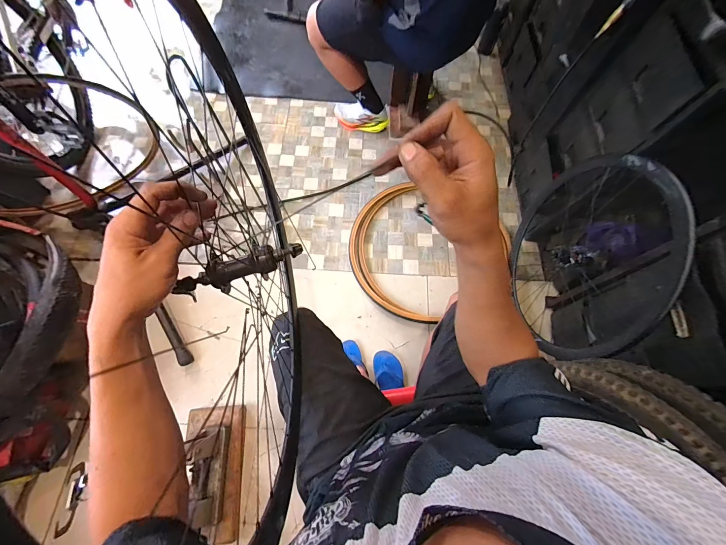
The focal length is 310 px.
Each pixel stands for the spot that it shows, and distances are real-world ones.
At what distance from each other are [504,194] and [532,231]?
0.230 metres

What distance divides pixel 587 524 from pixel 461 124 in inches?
11.49

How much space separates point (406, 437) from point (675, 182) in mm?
807

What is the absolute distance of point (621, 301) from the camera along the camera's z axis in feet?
2.685

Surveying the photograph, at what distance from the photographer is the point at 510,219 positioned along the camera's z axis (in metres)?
1.332

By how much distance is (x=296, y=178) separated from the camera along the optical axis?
1427mm

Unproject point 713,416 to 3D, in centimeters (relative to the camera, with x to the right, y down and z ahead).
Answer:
(62.1, 25.4, 54.3)

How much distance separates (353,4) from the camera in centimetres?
105.6

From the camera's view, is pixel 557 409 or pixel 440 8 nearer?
pixel 557 409

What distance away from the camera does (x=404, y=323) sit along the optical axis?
1.166 metres

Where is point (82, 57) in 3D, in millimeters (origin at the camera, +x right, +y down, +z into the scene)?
(-1240, -949, 1354)

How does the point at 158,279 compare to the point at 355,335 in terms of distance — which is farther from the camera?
the point at 355,335

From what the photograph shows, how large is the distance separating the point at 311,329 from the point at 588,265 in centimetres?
86.4

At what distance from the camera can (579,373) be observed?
2.319ft

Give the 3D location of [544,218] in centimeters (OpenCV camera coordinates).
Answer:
(67.2, -19.9, 113.4)

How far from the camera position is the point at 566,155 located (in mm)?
1144

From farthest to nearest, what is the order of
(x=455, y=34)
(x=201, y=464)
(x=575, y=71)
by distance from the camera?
(x=455, y=34) → (x=575, y=71) → (x=201, y=464)

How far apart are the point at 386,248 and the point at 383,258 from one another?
50 millimetres

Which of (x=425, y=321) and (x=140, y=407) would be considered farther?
(x=425, y=321)

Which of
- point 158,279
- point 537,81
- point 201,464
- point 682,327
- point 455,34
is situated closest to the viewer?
point 158,279

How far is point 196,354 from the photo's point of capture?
1118 millimetres

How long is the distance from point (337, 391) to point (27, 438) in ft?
3.152

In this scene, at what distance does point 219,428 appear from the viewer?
972mm
